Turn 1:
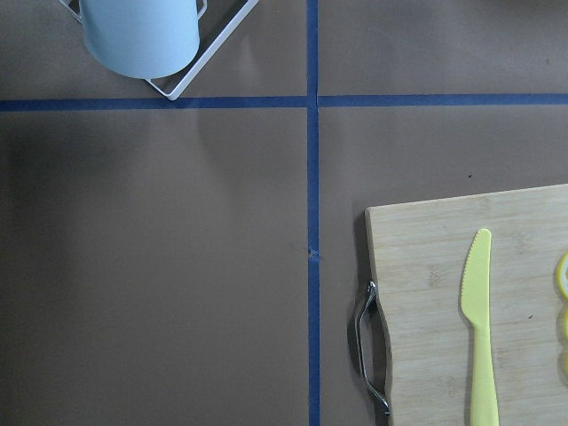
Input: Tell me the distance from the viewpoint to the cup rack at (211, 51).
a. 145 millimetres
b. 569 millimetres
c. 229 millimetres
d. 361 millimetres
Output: d. 361 millimetres
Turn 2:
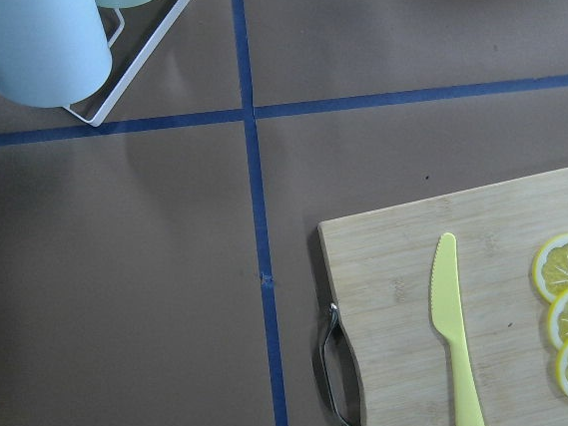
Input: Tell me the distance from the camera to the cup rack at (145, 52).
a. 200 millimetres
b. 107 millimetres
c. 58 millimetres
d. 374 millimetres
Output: d. 374 millimetres
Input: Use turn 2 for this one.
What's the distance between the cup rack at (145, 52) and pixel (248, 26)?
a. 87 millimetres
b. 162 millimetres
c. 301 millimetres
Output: a. 87 millimetres
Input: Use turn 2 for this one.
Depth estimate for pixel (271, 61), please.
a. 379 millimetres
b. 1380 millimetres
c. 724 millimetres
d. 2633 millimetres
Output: a. 379 millimetres
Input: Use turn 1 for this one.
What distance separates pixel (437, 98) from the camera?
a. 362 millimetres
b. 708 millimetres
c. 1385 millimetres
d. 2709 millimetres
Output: a. 362 millimetres
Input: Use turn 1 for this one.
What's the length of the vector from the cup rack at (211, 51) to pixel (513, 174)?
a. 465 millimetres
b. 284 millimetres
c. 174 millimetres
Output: b. 284 millimetres
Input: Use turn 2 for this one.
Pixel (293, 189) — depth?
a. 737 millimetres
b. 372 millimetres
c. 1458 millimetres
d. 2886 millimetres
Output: b. 372 millimetres
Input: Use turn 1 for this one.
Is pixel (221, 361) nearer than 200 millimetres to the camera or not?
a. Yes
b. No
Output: b. No
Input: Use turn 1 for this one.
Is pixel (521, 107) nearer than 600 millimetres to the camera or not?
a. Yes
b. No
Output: a. Yes
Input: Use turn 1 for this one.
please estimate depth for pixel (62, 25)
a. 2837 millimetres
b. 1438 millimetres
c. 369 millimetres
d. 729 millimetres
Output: c. 369 millimetres
